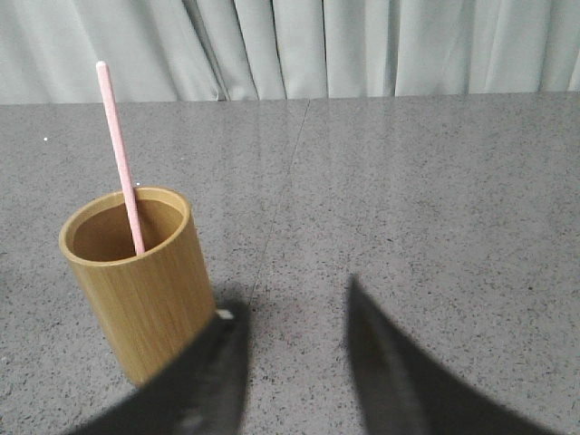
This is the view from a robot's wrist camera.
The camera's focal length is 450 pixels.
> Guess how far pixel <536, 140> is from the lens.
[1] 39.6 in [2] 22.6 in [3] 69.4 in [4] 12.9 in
[2] 22.6 in
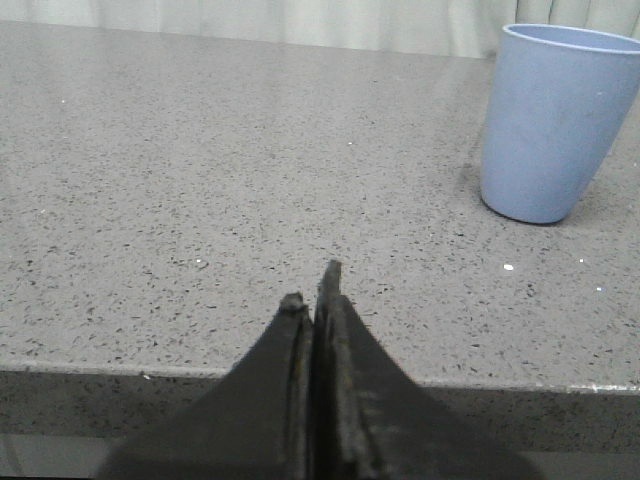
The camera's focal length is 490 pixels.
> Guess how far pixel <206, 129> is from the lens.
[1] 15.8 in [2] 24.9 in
[1] 15.8 in
